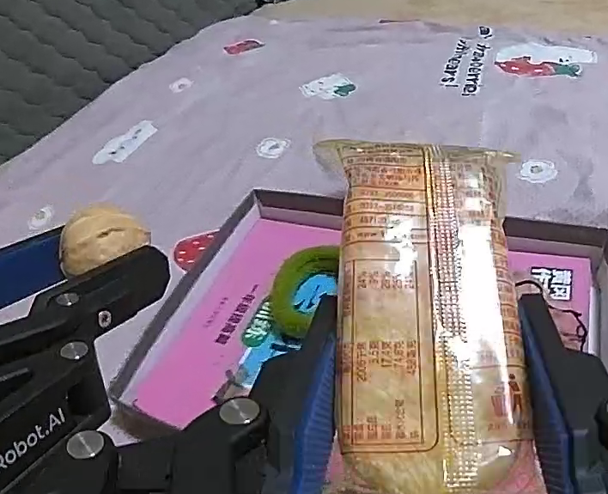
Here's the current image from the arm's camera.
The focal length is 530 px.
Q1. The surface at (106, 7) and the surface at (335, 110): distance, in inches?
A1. It's about 21.1 in.

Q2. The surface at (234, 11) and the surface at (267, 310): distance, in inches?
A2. It's about 37.1 in.

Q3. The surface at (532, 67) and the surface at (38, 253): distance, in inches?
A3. It's about 25.0 in.

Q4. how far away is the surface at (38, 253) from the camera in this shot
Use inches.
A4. Around 6.9 in.

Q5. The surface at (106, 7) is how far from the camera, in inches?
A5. That's 32.9 in.

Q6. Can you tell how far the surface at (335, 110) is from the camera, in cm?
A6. Close to 59.5 cm.

